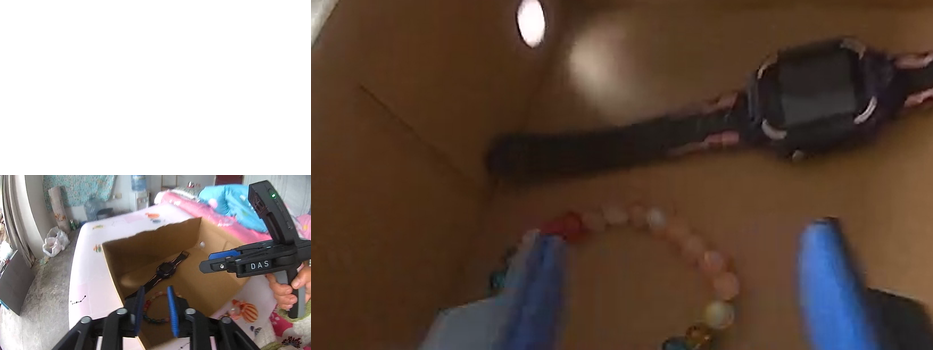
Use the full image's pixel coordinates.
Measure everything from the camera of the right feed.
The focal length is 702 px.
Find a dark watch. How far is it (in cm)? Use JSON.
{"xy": [807, 95], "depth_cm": 25.7}
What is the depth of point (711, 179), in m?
0.267
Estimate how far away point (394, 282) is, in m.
0.247
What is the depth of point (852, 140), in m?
0.248
